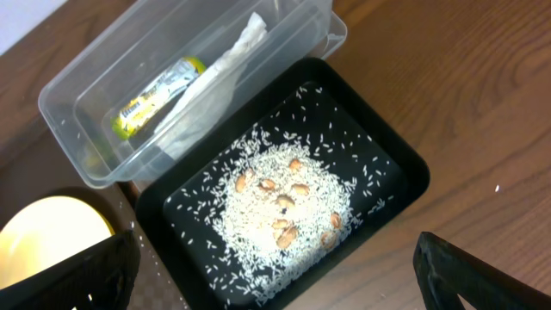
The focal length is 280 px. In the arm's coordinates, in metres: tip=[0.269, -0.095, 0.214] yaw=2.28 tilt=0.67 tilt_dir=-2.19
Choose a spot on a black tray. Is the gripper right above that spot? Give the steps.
Black tray: at (308, 93)
Where the gripper would land: (311, 229)
Error right in the picture ≈ 0.001 m
Error up in the picture ≈ 0.159 m
Picture right, in the arm's axes = (cos(yaw), sin(yaw)) = (cos(2.28), sin(2.28)) = (-0.651, 0.759)
Picture up, in the arm's axes = (-sin(yaw), cos(yaw)) = (-0.759, -0.651)
Move = error right · picture right + error up · picture up = 0.001 · (-0.651, 0.759) + 0.159 · (-0.759, -0.651) = (-0.121, -0.103) m
Goal = tip + move = (0.269, -0.095) + (-0.121, -0.103) = (0.148, -0.198) m
Distance to move = √((-0.121)² + (-0.103)²) = 0.159 m
Lined up (within 0.02 m)? 0.159 ≥ 0.02, so no
